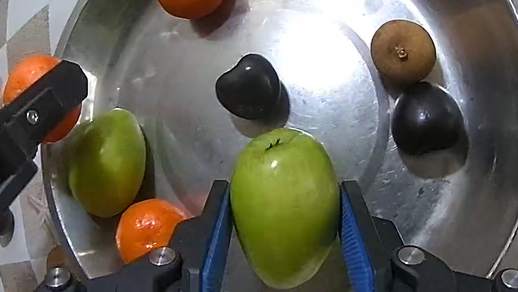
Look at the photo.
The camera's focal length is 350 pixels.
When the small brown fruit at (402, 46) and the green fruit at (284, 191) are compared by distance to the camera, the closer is the green fruit.
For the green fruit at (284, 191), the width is 1.3 inches.
